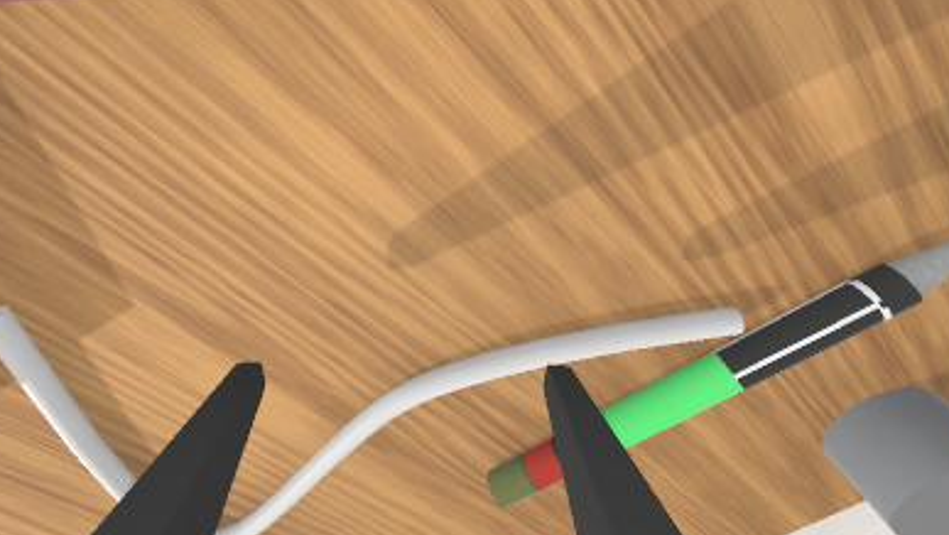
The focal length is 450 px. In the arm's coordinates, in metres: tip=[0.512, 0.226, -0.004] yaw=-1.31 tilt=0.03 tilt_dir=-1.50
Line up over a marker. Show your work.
Marker: at (756, 357)
Going straight down, the gripper lands at: (406, 319)
Offset right in the image ~ 0.087 m
Offset up in the image ~ -0.006 m
Image right, in the arm's axes = (cos(yaw), sin(yaw)) = (cos(-1.31), sin(-1.31)) = (0.258, -0.966)
Image up, in the arm's axes = (-sin(yaw), cos(yaw)) = (0.966, 0.258)
Move = offset right * image right + offset up * image up = 0.087 * (0.258, -0.966) + (-0.006) * (0.966, 0.258) = (0.017, -0.086) m
New position = tip + move = (0.512, 0.226) + (0.017, -0.086) = (0.529, 0.140) m
Distance to move = sqrt(0.017**2 + (-0.086)**2) = 0.088 m
Lined up to begin with (within 0.02 m)? 0.088 >= 0.02, so no
